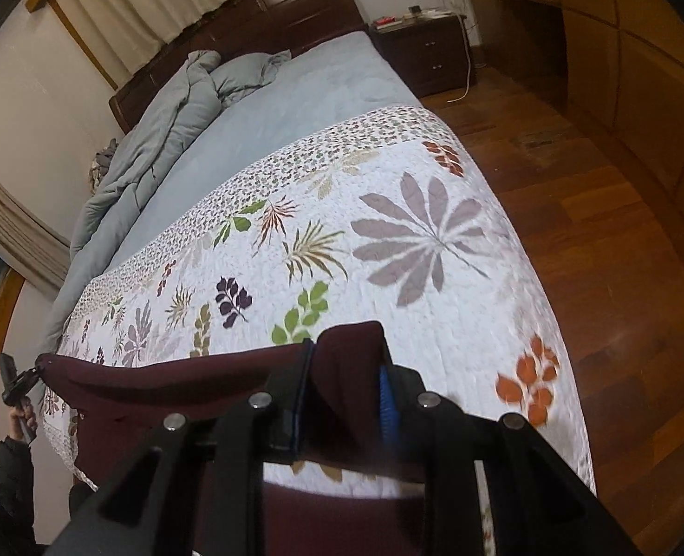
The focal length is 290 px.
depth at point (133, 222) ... 93.1 cm.
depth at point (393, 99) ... 53.7 cm.
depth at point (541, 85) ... 96.1 cm.
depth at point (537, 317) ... 21.2 cm.
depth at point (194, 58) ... 101.2 cm.
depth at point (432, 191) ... 32.4 cm.
